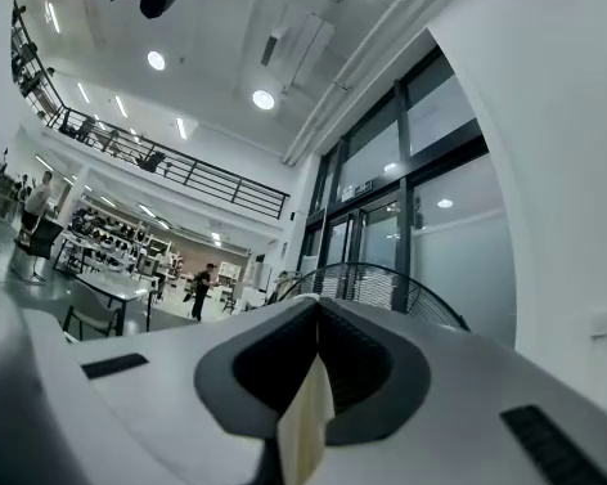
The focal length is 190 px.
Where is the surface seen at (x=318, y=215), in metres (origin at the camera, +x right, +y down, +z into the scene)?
(0.299, -0.546, 3.923)

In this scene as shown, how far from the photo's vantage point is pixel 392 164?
2.180m

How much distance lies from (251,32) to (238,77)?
3.765 ft

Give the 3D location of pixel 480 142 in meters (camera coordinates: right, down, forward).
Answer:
(1.432, -0.751, 1.065)

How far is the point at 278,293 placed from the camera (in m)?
3.554

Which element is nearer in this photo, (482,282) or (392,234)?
(482,282)

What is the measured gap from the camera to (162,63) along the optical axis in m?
2.954

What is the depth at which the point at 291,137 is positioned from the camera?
4.868 m

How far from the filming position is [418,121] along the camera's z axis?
6.074ft

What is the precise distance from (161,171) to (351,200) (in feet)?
15.321

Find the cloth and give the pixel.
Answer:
(305, 439)

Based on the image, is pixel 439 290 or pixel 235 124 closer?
pixel 439 290

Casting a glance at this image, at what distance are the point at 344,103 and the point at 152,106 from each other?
5148mm

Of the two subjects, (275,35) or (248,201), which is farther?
(248,201)

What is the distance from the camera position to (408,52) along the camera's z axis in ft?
5.946

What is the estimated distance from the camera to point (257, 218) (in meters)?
4.859

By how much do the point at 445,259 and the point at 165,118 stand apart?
6725 millimetres

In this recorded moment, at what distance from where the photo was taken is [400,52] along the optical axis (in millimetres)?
1856
